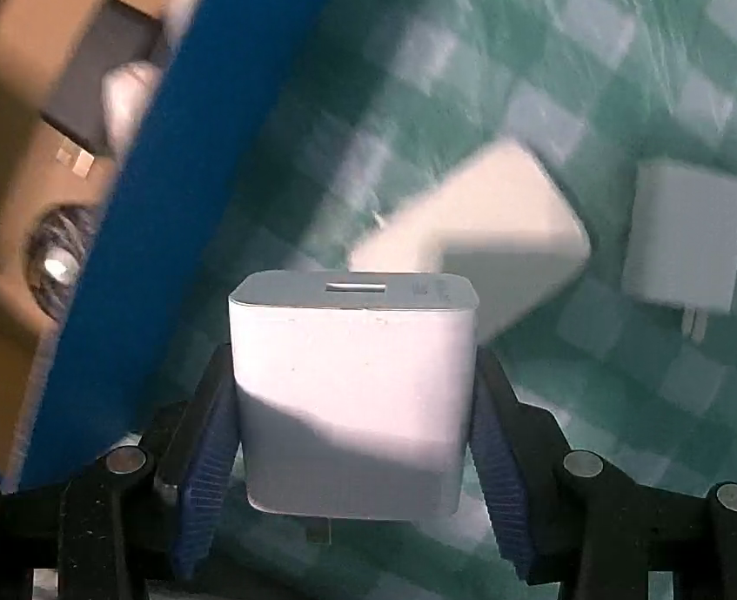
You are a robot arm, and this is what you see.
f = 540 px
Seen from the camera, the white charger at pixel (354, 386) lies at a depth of 10.6 cm.
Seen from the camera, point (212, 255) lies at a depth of 23.6 cm.
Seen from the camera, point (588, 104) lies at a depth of 21.1 cm.
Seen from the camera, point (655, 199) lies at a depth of 19.3 cm.
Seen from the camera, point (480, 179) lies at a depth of 19.6 cm.
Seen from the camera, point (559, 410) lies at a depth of 23.4 cm.
